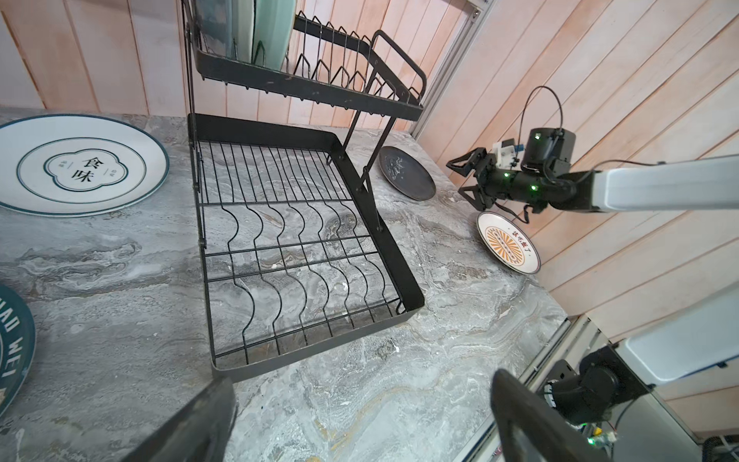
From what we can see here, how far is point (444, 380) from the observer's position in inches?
15.89

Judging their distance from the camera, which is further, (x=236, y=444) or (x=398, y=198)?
(x=398, y=198)

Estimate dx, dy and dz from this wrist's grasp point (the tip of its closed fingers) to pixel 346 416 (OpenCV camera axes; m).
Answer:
(-0.018, 0.157, 0.229)

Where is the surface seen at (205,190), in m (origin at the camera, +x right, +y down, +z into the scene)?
(-0.264, -0.076, 0.438)

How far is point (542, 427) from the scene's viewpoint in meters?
0.068

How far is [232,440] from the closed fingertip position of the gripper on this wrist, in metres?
0.264

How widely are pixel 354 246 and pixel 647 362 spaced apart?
1.453 feet

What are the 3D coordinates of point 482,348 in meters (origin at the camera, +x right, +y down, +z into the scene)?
(0.219, 0.186, 0.471)

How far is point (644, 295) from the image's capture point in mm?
585

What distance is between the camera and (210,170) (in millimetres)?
469

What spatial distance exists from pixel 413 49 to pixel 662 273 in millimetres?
775

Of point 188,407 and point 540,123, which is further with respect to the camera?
point 540,123

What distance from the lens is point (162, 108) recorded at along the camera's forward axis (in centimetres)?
51.8

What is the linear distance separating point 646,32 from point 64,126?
3.455 ft

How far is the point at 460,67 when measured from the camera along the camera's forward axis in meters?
0.802

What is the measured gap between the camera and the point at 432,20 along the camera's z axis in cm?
69.0

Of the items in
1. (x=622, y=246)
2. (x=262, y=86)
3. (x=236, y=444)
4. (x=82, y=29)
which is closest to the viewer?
(x=262, y=86)

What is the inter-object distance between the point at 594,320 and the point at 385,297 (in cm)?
60.2

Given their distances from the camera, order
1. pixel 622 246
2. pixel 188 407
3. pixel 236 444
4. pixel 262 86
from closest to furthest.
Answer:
pixel 188 407 < pixel 262 86 < pixel 236 444 < pixel 622 246

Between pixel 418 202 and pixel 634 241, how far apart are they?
48.2cm

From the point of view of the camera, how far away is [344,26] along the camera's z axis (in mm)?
595

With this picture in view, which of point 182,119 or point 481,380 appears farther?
point 182,119

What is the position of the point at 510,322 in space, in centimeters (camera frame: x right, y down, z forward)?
(30.9, 16.3, 53.8)

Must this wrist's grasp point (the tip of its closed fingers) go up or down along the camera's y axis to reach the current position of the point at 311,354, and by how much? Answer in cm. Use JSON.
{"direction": "down", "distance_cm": 8.8}

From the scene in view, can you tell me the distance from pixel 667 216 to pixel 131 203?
97.9cm

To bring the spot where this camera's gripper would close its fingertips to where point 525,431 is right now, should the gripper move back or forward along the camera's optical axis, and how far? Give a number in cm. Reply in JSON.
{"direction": "back", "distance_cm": 1.9}

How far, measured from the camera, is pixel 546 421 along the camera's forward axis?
0.068 meters
